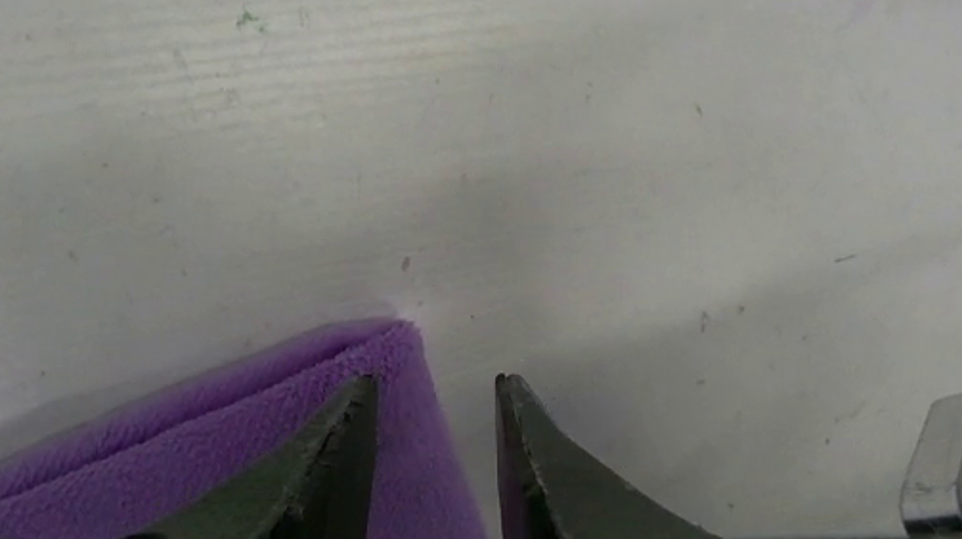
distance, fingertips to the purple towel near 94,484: 0.08 m.
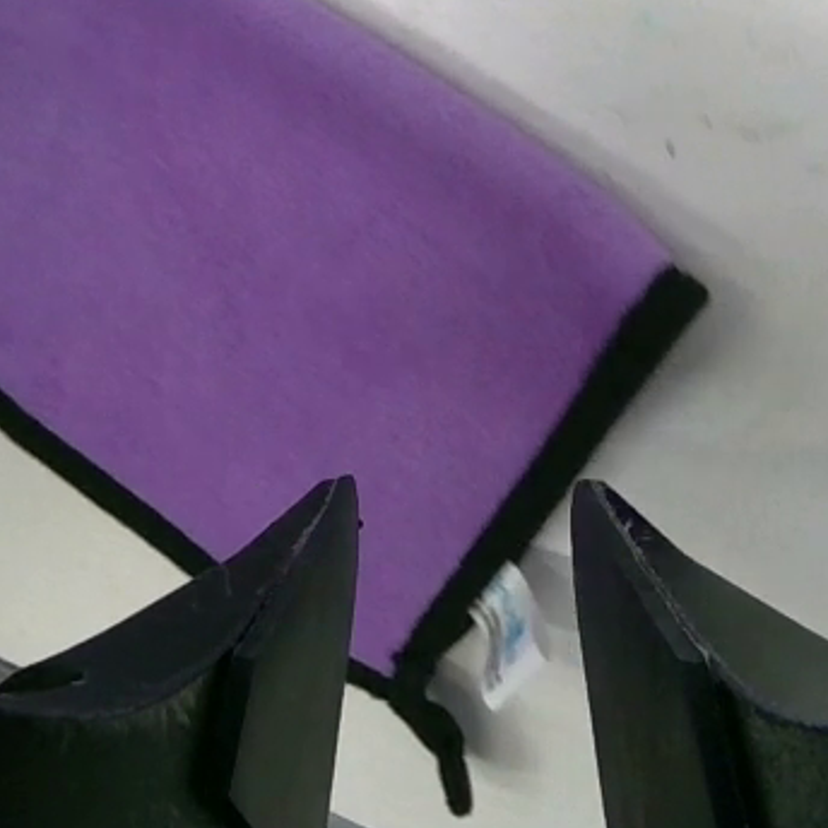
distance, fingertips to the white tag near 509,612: 0.08 m.
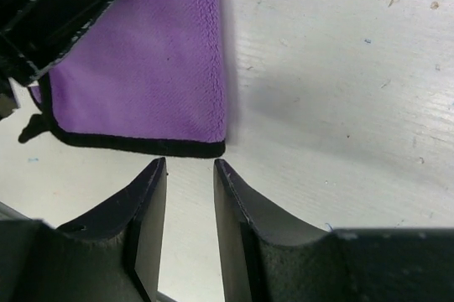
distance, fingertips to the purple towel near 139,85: 0.07 m.
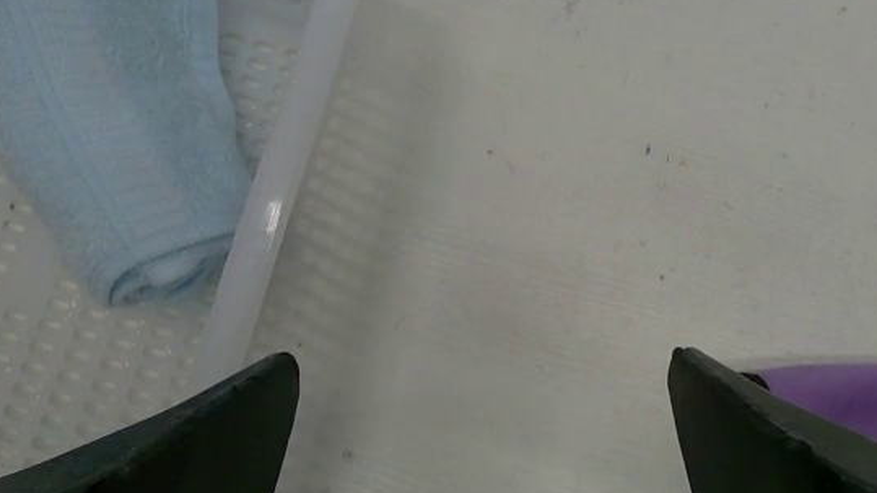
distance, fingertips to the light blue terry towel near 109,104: 0.18 m.
